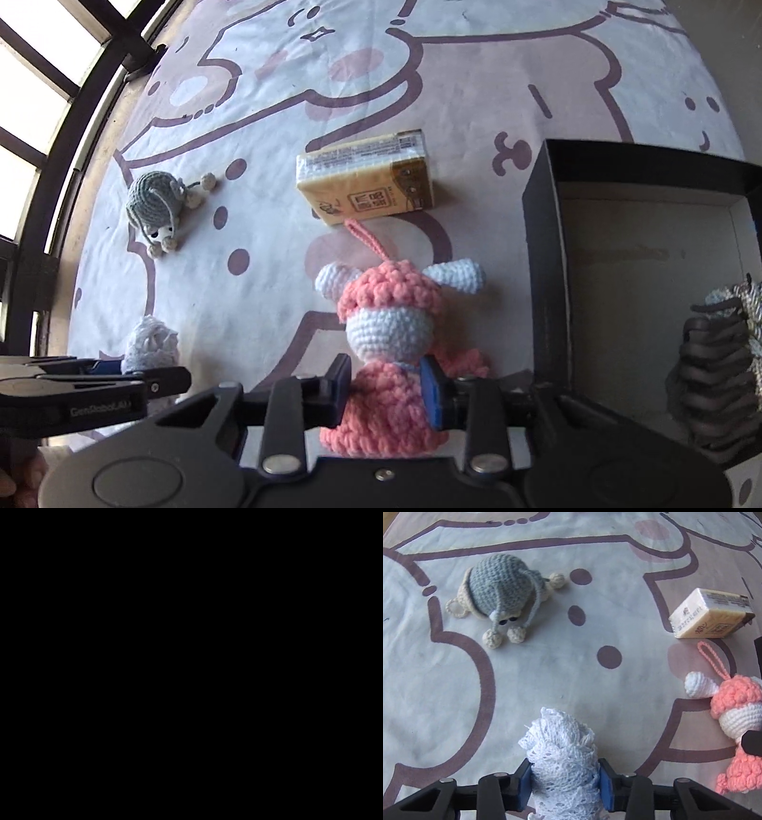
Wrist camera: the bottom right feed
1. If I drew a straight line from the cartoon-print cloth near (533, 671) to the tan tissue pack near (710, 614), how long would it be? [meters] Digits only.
0.153
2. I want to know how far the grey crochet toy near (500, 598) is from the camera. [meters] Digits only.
0.162
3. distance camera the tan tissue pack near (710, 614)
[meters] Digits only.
0.180
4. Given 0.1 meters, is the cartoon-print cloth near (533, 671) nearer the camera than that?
nope
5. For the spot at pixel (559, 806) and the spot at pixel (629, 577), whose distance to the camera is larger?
spot at pixel (629, 577)
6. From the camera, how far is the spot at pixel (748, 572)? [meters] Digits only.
0.299
